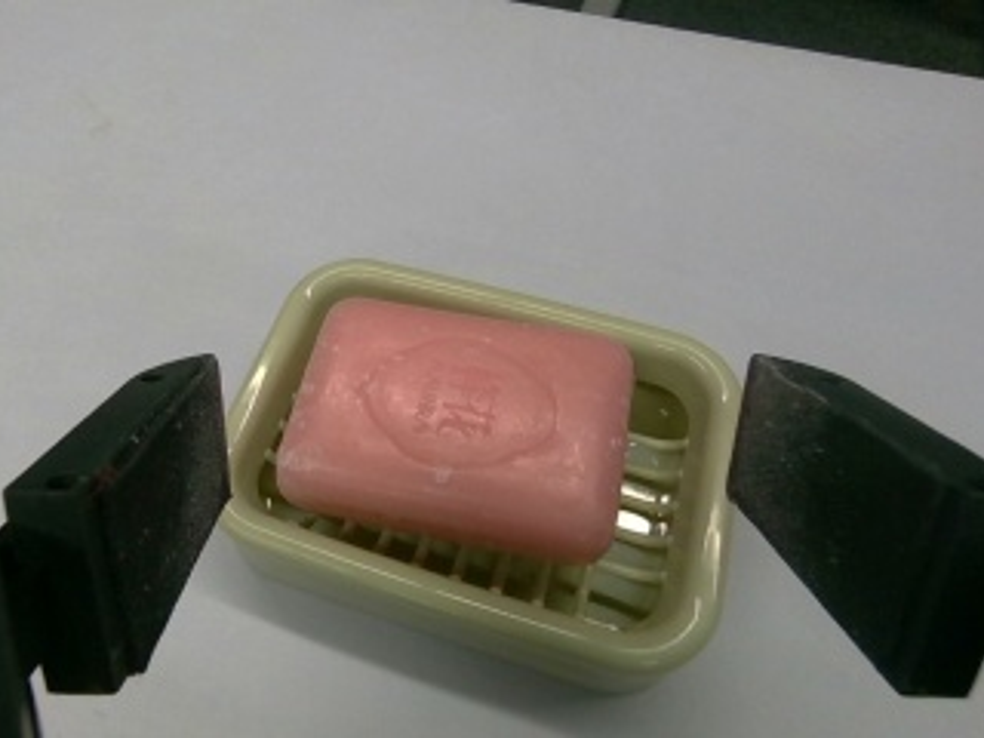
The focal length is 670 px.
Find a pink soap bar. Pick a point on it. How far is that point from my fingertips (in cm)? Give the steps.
Where the fingertips would meet: at (476, 407), depth ≈ 11.2 cm
Pink soap bar: at (456, 422), depth ≈ 15.0 cm
Forward = object depth − fingertip depth = 15.0 − 11.2 = 3.8 cm
Right of the fingertips ≈ -0.1 cm
Down from the fingertips ≈ 0.6 cm
Distance = √(forward² + right² + down²) = √(3.8² + (-0.1)² + 0.6²) = 3.8 cm
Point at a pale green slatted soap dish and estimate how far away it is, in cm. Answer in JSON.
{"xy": [681, 601], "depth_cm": 14.4}
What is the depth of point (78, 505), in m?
0.065
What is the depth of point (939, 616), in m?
0.068
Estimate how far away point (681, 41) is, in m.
0.277
